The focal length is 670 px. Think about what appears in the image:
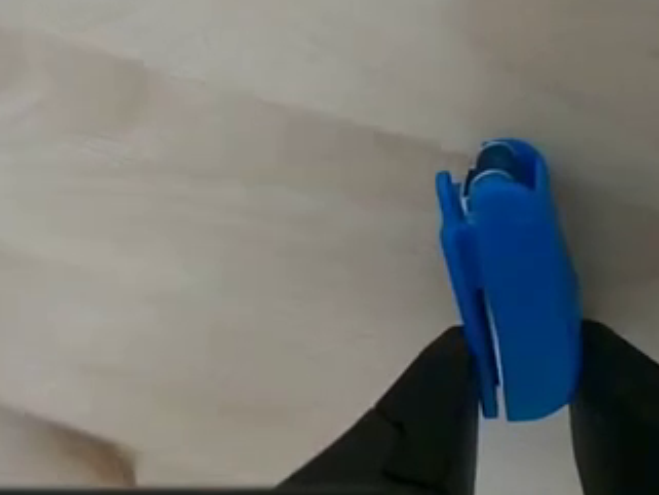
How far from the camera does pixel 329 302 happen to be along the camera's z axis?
0.122 m

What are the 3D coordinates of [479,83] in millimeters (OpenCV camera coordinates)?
(21, -23, 92)

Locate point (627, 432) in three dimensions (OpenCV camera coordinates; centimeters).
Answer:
(3.3, 2.1, 6.9)

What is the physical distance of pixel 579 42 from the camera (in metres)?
0.083

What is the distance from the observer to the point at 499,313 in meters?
0.086

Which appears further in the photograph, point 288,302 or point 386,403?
point 288,302

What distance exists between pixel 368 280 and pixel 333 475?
5.8cm

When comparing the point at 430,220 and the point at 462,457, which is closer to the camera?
the point at 462,457

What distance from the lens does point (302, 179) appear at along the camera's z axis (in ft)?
0.366

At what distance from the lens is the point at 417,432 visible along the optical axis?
2.66 inches

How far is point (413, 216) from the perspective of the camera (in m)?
0.107

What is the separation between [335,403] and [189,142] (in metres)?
0.057

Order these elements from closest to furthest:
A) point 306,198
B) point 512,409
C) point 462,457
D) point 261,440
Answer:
point 462,457
point 512,409
point 306,198
point 261,440

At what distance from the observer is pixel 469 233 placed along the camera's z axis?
8.5cm

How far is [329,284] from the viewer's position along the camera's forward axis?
120 millimetres

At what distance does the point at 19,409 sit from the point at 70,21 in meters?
0.103
